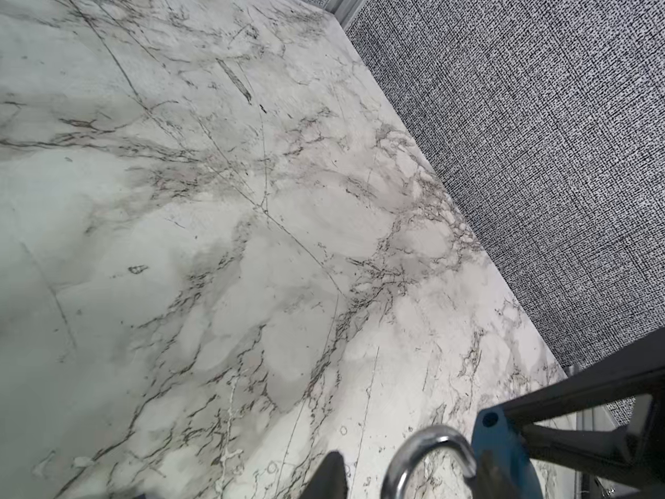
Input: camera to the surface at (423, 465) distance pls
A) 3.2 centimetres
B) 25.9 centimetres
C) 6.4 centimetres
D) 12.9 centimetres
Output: B) 25.9 centimetres
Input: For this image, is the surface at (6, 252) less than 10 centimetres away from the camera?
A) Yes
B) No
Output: B) No
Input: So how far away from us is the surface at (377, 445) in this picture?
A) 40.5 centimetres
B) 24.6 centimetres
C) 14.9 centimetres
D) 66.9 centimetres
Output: B) 24.6 centimetres
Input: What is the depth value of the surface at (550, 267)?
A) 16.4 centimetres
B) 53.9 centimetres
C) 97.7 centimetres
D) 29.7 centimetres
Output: B) 53.9 centimetres
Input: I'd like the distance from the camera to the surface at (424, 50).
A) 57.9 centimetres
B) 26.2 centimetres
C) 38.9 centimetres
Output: A) 57.9 centimetres
